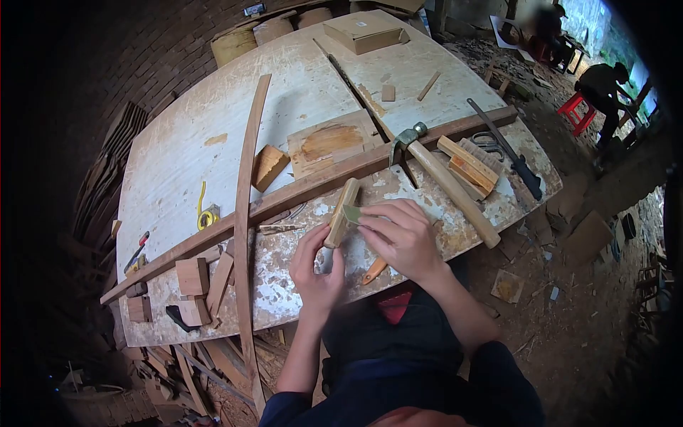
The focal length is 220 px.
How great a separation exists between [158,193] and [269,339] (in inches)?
41.45

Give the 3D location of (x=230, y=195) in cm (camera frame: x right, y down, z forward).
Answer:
(-31.7, -7.0, 54.3)

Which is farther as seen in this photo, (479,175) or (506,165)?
(506,165)

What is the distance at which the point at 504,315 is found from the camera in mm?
995

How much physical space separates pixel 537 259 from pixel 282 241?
160.2cm

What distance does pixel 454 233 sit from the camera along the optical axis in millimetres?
414

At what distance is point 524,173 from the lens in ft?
1.341

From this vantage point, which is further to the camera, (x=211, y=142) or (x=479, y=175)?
(x=211, y=142)

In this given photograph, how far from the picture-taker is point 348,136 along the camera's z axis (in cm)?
50.1

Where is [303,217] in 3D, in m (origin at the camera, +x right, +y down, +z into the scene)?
(-0.093, -0.007, 0.481)

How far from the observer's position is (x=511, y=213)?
1.321 ft

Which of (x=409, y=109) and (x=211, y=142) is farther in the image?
(x=211, y=142)

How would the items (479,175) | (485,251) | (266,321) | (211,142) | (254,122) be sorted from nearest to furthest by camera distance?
1. (479,175)
2. (266,321)
3. (254,122)
4. (211,142)
5. (485,251)

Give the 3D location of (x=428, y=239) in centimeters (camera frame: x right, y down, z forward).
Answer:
(11.9, 2.7, 29.6)

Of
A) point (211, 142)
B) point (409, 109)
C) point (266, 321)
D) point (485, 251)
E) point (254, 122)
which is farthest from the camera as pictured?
point (485, 251)

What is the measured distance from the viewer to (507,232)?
1.146m

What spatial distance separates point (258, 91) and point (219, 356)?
1517mm

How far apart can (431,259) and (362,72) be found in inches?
25.21

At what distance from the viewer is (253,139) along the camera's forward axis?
473mm

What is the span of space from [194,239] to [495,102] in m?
0.982

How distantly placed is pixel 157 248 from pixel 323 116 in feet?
2.408

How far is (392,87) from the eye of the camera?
22.09 inches

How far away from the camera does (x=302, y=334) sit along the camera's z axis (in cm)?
35.6
